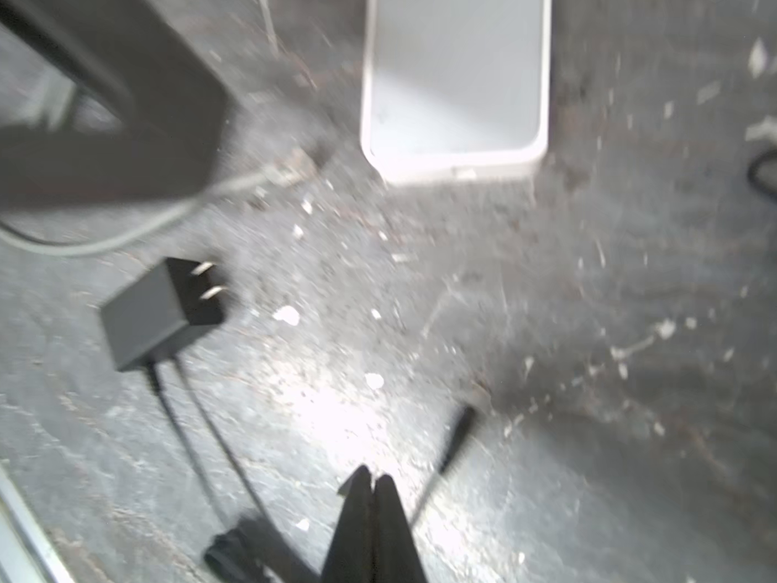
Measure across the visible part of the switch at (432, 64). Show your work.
True size ≈ 7.2 cm
Edge pixels: (363, 62), (550, 68)
Size in the image = sqrt((550 - 363)^2 + (68 - 62)^2) = 187 px
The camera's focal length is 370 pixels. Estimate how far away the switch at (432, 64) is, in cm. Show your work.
Depth = focal length * true size / size in the image = 370 * 7.2 / 187 = 14.2 cm
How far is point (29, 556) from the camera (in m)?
0.226
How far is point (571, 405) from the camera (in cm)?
14.1
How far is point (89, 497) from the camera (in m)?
0.214
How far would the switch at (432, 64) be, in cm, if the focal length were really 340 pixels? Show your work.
Depth = focal length * true size / size in the image = 340 * 7.2 / 187 = 13.1 cm
